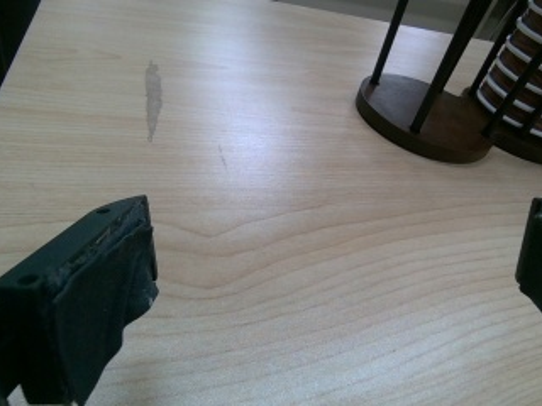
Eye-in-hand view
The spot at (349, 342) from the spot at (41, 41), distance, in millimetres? 263 mm
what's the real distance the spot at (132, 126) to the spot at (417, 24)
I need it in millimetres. 1799 mm
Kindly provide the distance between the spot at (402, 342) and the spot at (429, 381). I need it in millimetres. 16 mm
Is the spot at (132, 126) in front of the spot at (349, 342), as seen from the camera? nope
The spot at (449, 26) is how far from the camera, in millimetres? 1682 mm
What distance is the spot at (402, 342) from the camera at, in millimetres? 136 mm
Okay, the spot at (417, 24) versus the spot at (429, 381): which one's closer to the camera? the spot at (429, 381)
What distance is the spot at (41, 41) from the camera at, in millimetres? 248 mm
